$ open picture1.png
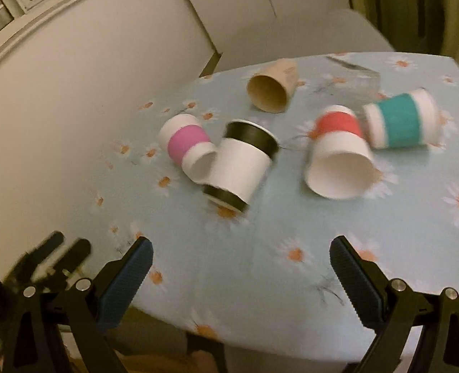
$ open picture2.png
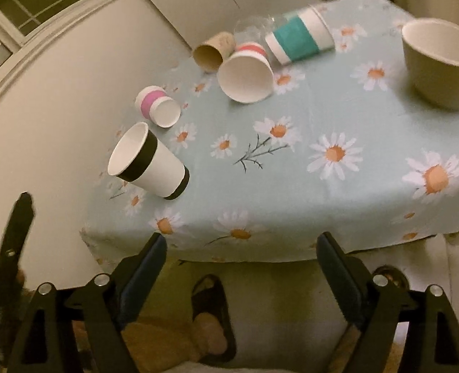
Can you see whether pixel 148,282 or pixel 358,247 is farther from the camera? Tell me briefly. Looks like pixel 358,247.
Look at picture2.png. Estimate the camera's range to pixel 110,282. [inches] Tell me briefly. Estimated at 2.8 inches.
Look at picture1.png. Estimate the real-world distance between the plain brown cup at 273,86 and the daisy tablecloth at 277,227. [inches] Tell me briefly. Approximately 8.9 inches.
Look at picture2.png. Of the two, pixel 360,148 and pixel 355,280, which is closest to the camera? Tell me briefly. Pixel 355,280.
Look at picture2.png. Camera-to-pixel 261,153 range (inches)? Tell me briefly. Around 9.6 inches.
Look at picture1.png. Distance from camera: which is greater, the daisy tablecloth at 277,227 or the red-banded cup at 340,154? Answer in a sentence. The daisy tablecloth is farther.
